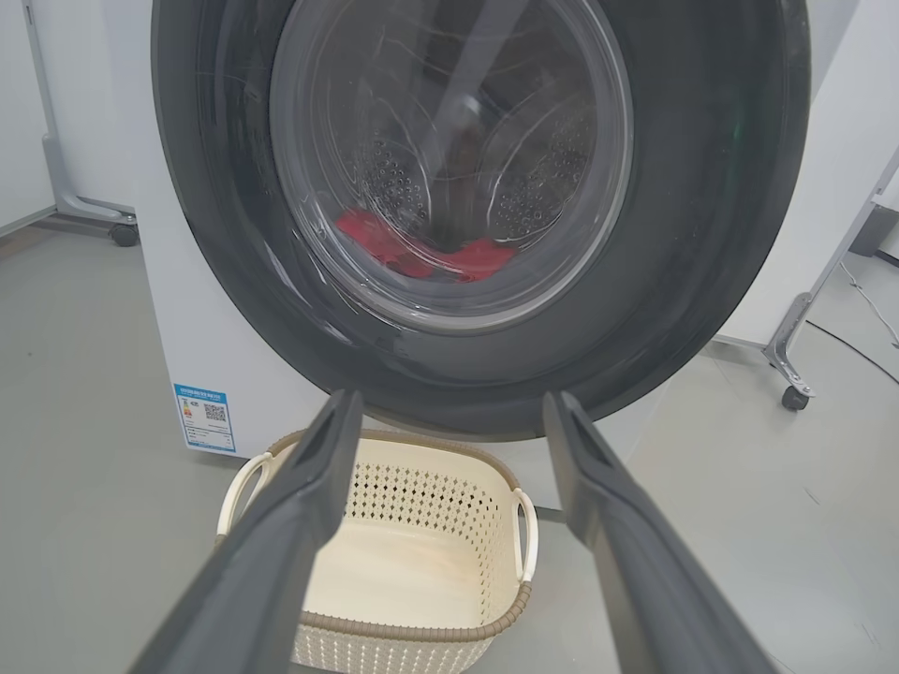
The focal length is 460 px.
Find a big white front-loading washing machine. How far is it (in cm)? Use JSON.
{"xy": [466, 183], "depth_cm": 39.5}
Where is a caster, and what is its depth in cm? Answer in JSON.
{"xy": [795, 401], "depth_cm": 95.1}
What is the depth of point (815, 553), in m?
0.653
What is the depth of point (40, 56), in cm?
73.9
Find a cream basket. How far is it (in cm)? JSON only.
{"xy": [420, 572], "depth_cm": 46.7}
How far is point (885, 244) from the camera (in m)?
2.342
